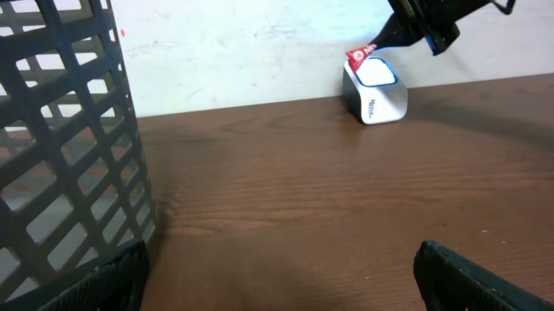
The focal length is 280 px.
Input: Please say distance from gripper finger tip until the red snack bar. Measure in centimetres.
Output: 39.8
